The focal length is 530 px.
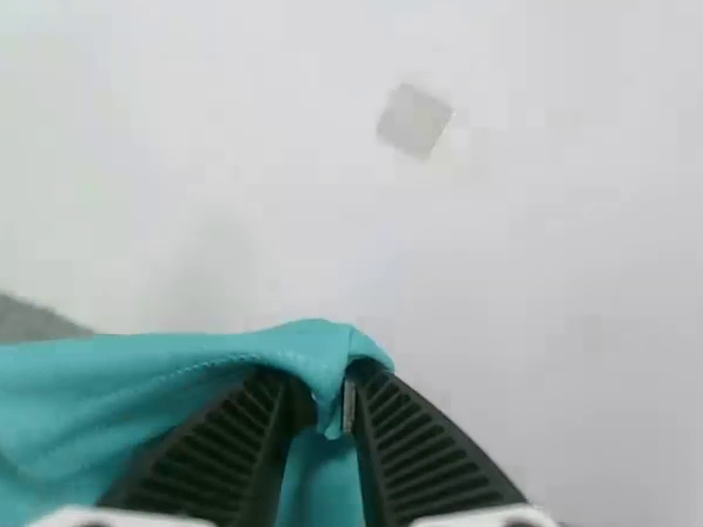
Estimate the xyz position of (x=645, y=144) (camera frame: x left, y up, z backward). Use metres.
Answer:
(-0.265, 0.108, -0.472)

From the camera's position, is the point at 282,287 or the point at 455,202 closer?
the point at 455,202

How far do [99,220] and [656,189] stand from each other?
0.571 metres

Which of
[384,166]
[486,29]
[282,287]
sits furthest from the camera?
[282,287]

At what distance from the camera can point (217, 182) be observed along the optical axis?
1.817ft

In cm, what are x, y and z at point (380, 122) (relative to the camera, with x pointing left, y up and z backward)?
(-2.8, 13.3, -50.0)

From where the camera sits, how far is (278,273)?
23.10 inches

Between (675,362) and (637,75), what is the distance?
0.307 meters

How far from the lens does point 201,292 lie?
612 millimetres

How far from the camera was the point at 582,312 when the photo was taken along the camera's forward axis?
551 millimetres

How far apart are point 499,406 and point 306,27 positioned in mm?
455

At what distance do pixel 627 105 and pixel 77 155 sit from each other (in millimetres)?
539

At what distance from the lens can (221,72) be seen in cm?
50.4

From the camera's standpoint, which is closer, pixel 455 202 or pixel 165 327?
pixel 455 202

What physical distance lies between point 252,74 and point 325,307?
0.254 meters

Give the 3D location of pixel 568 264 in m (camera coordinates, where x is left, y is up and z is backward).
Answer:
(-0.219, -0.001, -0.531)

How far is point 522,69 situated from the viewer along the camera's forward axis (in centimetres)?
46.0

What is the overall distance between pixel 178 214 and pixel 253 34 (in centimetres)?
20.5

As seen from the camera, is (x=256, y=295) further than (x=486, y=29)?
Yes

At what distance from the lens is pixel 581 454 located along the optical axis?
2.062ft

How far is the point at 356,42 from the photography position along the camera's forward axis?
0.472 metres

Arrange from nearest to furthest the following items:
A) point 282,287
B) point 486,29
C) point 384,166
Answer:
point 486,29, point 384,166, point 282,287

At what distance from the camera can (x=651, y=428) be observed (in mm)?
599
